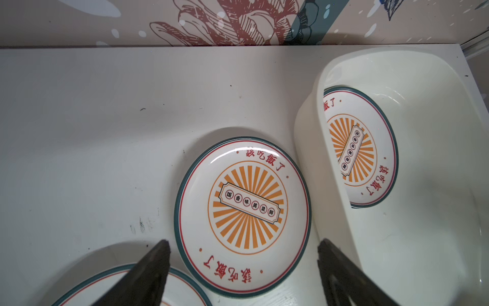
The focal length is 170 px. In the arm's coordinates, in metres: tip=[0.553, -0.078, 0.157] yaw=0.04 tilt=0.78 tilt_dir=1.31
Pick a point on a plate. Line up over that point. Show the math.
Plate: pixel (243, 205)
Spot straight below the gripper: (212, 221)
Error right in the image ≈ 0.041 m
Error up in the image ≈ 0.017 m
Image right, in the arm's axes = (cos(yaw), sin(yaw)) = (cos(0.04), sin(0.04)) = (0.999, 0.040)
Image up, in the arm's axes = (-sin(yaw), cos(yaw)) = (-0.040, 0.999)
Move = error right × image right + error up × image up = 0.041 × (0.999, 0.040) + 0.017 × (-0.040, 0.999) = (0.040, 0.019) m
Target = tip + move = (0.553, -0.078) + (0.040, 0.019) = (0.593, -0.059) m
Length of the move = √(0.040² + 0.019²) = 0.044 m
Lined up to begin with (within 0.02 m)? 0.044 ≥ 0.02, so no
